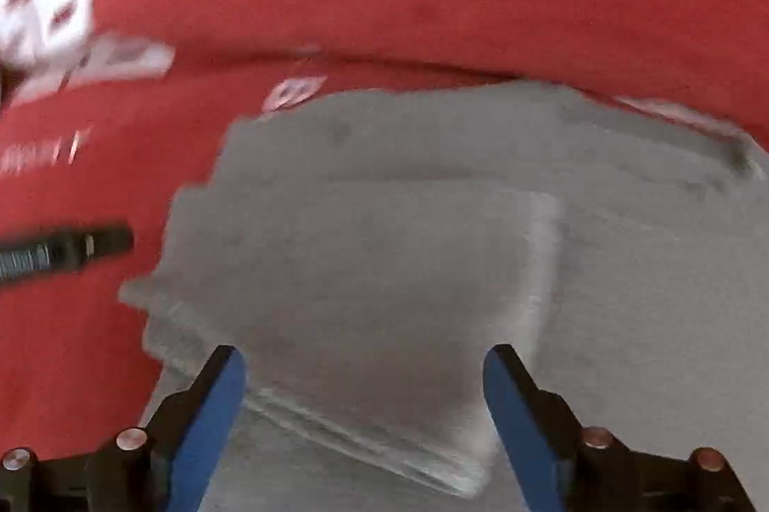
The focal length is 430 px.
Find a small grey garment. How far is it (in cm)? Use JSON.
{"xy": [363, 301], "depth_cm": 17.8}
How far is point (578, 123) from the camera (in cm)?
20.5
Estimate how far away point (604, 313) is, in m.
0.162
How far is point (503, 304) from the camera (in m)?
0.165
